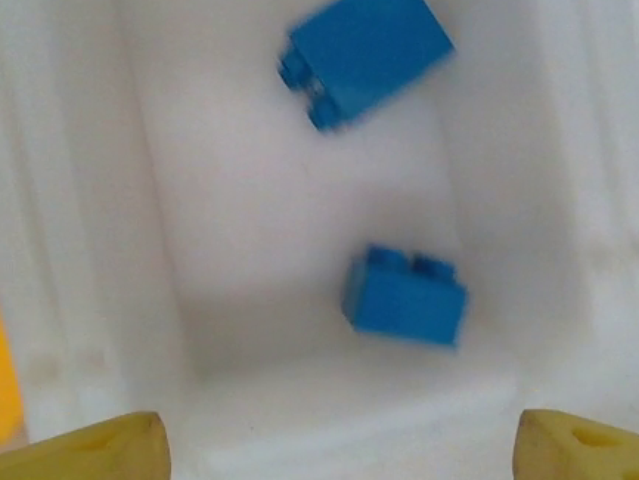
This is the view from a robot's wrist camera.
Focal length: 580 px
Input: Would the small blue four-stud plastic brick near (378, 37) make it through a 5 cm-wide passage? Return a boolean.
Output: true
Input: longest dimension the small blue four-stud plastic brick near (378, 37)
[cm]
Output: about 4.4 cm
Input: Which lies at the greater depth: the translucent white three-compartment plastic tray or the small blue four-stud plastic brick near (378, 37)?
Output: the small blue four-stud plastic brick
